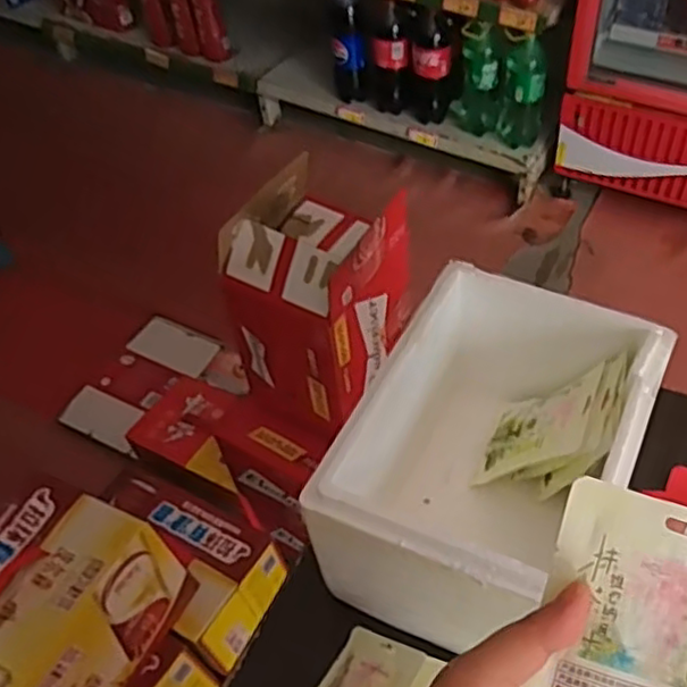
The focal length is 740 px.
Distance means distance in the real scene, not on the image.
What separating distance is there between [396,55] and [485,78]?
245mm

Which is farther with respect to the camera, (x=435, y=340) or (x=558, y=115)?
(x=558, y=115)

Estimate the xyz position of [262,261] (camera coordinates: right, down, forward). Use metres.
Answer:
(-0.095, -0.099, 0.954)

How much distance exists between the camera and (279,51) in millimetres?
2187

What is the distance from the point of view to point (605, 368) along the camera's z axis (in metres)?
0.612

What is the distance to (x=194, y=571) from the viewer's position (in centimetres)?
102.2

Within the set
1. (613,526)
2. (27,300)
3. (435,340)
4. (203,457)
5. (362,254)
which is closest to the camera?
(613,526)

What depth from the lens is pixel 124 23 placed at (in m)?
2.368

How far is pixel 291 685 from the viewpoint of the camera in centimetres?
59.6

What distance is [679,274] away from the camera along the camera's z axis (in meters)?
1.764

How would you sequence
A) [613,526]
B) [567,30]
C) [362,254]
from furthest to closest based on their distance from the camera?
[567,30] → [362,254] → [613,526]

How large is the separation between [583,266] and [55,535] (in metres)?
1.379

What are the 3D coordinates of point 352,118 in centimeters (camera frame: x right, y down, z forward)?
(3.5, -60.8, 210.1)

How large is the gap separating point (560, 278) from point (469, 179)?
15.19 inches

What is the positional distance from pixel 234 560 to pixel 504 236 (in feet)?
3.885

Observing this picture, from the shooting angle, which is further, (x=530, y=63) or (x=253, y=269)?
(x=530, y=63)

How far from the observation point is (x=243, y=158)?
2274mm

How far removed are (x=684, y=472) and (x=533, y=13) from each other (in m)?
1.339

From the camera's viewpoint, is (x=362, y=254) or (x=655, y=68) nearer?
(x=362, y=254)

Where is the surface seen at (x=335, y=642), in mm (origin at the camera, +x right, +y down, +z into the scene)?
(-6, 251, 609)

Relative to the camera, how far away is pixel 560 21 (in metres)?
1.685

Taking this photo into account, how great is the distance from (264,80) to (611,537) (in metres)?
2.155

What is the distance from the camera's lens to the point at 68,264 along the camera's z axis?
6.569ft
